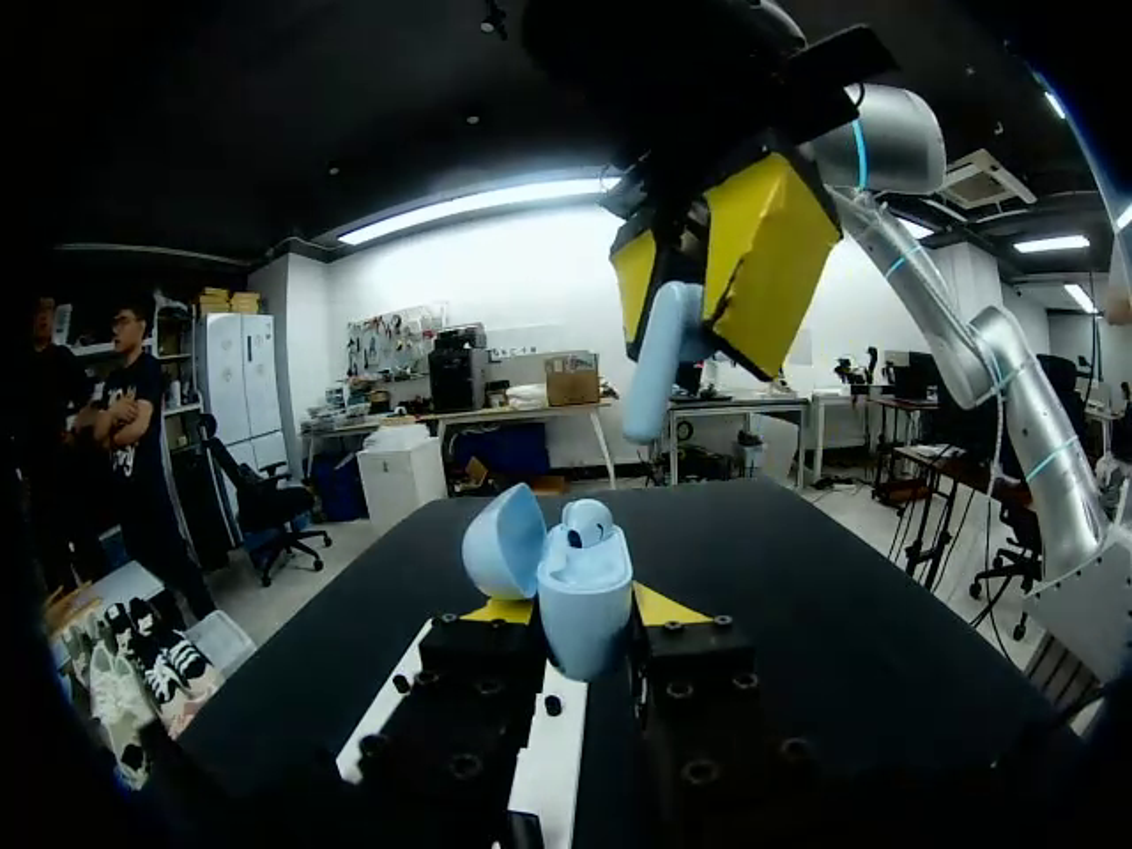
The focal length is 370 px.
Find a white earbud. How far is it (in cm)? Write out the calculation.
Location: (588, 520)
Endpoints: (565, 528), (611, 514)
Span in pixels = √((611 − 565)² + (528 − 514)²) = 48 px
Physical span ≈ 1.4 cm
Distance from the camera = focal length × physical span ÷ span in pixels = 370 × 1.4 ÷ 48 = 10.8 cm
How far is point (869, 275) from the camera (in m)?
2.627
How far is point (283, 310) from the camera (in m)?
2.408
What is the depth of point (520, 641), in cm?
7.5
